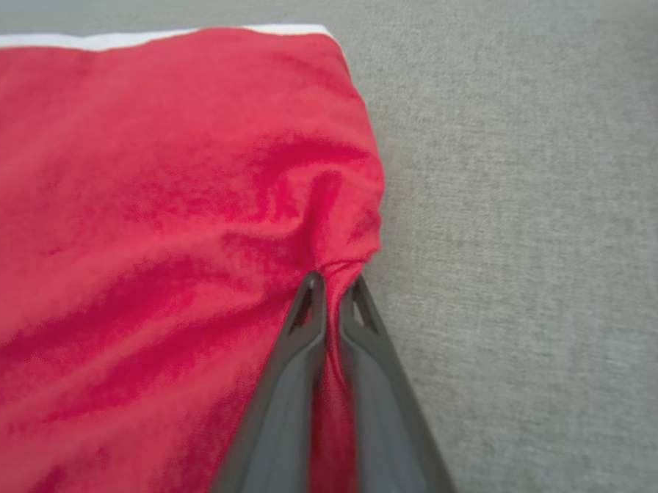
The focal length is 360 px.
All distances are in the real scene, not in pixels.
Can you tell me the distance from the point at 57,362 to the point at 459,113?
163 mm

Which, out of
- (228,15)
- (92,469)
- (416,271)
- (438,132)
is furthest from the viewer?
(228,15)

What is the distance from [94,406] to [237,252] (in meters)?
0.056

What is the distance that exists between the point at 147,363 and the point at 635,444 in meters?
0.130

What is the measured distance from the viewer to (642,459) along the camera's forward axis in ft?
0.290

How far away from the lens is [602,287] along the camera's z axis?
10.9 cm

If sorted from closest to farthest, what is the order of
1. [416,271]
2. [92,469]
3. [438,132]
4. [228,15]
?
[92,469], [416,271], [438,132], [228,15]

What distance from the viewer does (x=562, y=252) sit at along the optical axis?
0.116 m

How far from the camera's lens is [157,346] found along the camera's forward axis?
9.8 cm

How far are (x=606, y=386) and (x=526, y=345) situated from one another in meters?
0.022

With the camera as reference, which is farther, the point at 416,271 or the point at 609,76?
the point at 609,76

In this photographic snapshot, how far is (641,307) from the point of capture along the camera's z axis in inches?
4.15

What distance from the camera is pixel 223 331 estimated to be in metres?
0.101

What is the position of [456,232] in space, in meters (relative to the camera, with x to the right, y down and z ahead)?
(0.043, -0.005, 0.123)

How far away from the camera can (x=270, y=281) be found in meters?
0.103

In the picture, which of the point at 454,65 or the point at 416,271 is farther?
the point at 454,65

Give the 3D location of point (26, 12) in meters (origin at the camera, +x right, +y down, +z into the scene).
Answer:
(-0.249, -0.193, 0.279)

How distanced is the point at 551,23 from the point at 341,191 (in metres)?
0.155

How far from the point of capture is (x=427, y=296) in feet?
0.374

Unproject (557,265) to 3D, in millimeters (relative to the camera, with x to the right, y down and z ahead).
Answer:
(71, 6, 114)

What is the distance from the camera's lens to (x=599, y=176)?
12.7cm

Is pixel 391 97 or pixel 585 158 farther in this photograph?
pixel 391 97

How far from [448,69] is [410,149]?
51mm
